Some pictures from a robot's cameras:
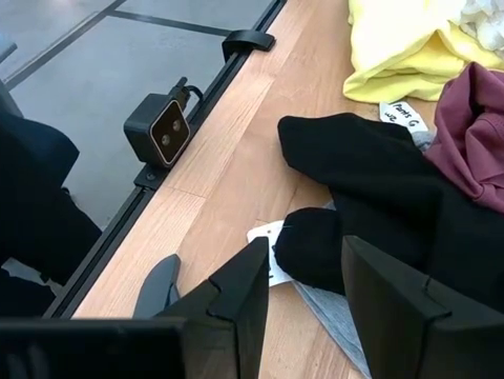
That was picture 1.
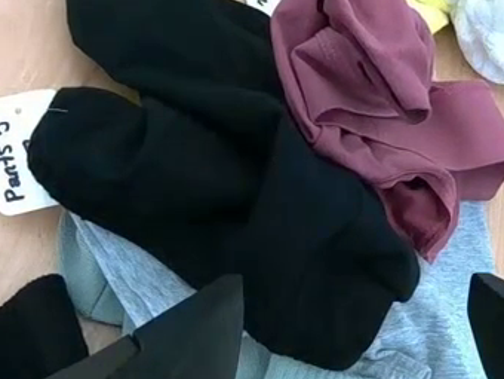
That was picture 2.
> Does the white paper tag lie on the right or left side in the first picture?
right
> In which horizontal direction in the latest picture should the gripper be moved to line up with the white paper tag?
left
